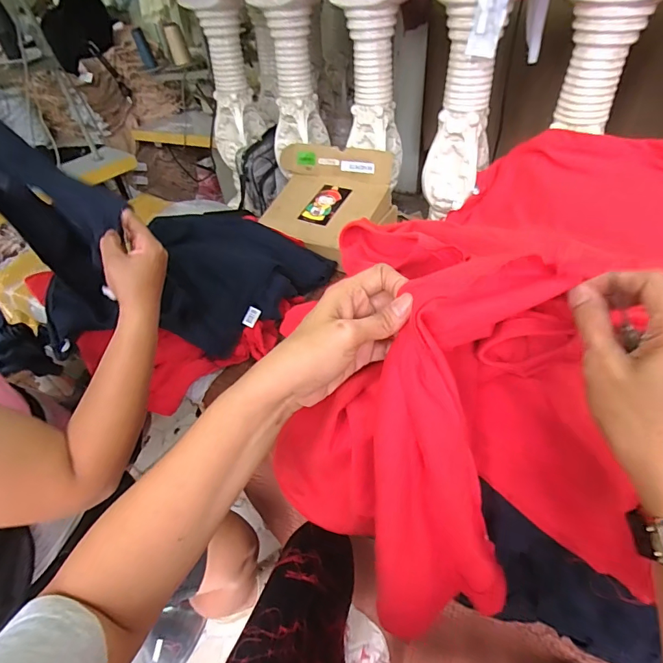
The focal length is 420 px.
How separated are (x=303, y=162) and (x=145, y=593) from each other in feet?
3.11

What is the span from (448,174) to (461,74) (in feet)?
0.59

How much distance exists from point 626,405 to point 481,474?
0.15 metres

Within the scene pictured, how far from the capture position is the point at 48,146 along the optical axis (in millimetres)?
1281

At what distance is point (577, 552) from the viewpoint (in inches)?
13.70

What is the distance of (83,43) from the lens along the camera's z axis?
1.55m

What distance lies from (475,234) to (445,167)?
0.46 metres

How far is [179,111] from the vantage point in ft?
5.63

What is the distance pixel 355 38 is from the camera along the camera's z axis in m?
0.84

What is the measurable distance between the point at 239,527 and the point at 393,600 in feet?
1.38

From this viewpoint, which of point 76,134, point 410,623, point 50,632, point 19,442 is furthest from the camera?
point 76,134

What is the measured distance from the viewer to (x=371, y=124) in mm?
921

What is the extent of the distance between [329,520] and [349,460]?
0.11 metres

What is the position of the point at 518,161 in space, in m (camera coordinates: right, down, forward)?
(0.356, -0.324, 0.804)

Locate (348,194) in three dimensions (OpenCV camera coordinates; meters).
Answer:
(0.038, -0.312, 0.964)

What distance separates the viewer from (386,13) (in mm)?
803

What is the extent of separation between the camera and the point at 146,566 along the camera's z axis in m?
0.30

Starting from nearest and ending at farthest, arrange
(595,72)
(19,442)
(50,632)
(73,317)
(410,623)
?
(50,632) → (410,623) → (19,442) → (595,72) → (73,317)

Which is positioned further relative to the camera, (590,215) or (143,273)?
(590,215)

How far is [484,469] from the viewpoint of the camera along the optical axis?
1.229 feet

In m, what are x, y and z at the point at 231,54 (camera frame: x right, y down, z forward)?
(-0.241, -0.670, 1.021)

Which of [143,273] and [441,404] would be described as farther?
[143,273]

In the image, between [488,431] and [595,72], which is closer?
[488,431]
